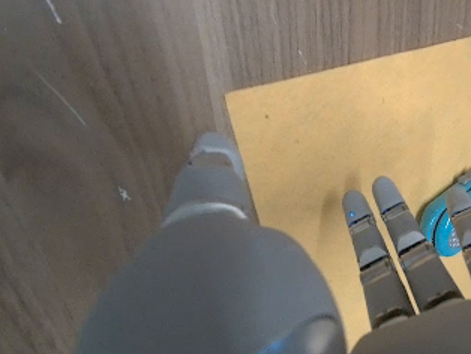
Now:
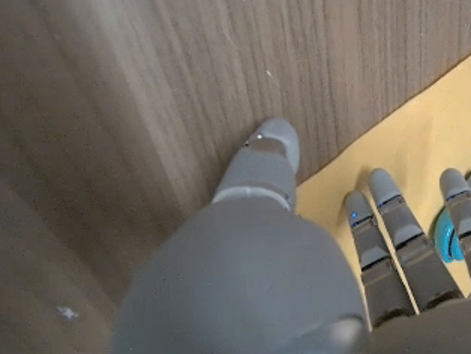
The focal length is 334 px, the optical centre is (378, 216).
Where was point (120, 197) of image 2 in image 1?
[178, 117]
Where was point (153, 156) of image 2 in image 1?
[206, 93]
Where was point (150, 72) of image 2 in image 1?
[215, 31]
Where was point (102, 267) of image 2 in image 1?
[155, 167]
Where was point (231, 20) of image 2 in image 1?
[277, 7]
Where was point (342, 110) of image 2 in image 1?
[357, 98]
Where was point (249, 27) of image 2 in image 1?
[290, 15]
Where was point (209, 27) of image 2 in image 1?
[260, 9]
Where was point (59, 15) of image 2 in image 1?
out of view
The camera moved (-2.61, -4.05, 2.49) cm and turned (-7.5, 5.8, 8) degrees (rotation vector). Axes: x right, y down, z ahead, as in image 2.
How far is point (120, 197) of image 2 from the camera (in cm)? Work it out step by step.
Match in image 1: (178, 117)
Lens distortion: small, but non-square pixels can throw off triangulation
Depth by eye ≈ 11.1 cm
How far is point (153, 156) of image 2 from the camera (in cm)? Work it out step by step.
Match in image 1: (206, 93)
Lens distortion: small, but non-square pixels can throw off triangulation
Depth by eye ≈ 11.4 cm
